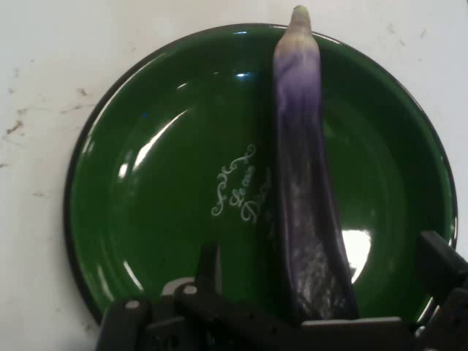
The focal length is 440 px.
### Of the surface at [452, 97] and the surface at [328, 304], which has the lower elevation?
It's the surface at [452, 97].

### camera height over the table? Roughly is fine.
The camera is at 11 inches.

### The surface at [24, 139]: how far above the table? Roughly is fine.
It's 0 inches up.

